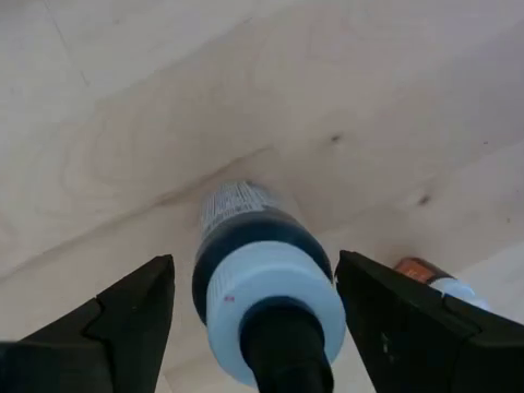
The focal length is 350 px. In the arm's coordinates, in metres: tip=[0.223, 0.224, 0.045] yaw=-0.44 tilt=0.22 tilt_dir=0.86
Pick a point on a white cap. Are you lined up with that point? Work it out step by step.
White cap: at (266, 271)
Going straight down, the gripper lands at: (252, 261)
Error right in the picture ≈ -0.004 m
Error up in the picture ≈ 0.010 m, after correcting for the viewing angle (in raw pixels, the point is below the landing spot)
Picture right, in the arm's axes = (cos(yaw), sin(yaw)) = (cos(-0.44), sin(-0.44)) = (0.905, -0.426)
Picture up, in the arm's axes = (-sin(yaw), cos(yaw)) = (0.426, 0.905)
Move = error right * picture right + error up * picture up = -0.004 * (0.905, -0.426) + 0.010 * (0.426, 0.905) = (0.001, 0.011) m
New position = tip + move = (0.223, 0.224) + (0.001, 0.011) = (0.224, 0.235) m
Distance to move = sqrt(0.001^2 + 0.011^2) = 0.011 m
Lined up (within 0.02 m)? 0.011 < 0.02, so yes
